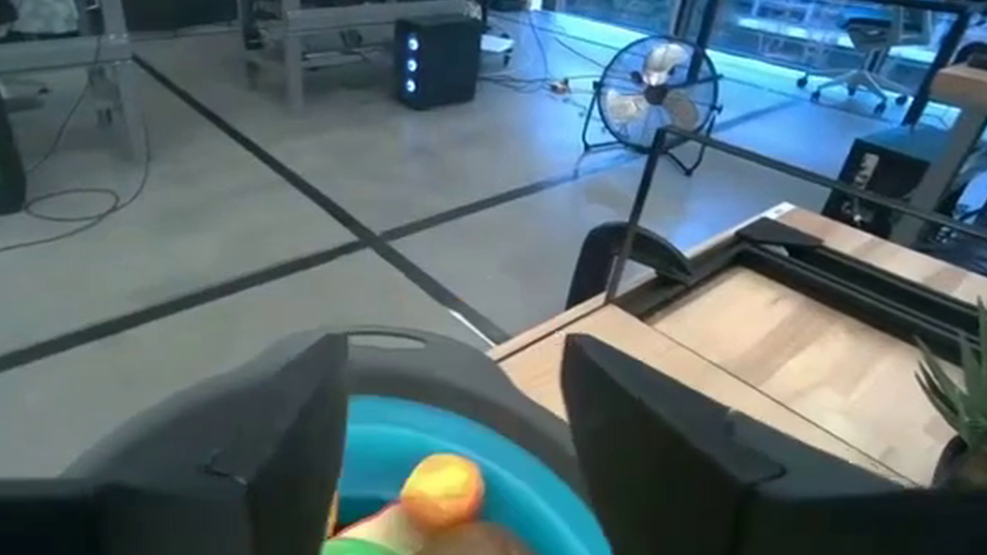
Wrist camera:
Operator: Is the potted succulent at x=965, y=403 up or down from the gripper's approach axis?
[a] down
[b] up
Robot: [a]
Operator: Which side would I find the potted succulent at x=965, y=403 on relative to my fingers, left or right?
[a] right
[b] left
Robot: [a]
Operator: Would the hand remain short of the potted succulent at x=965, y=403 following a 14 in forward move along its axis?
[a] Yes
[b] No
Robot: [b]
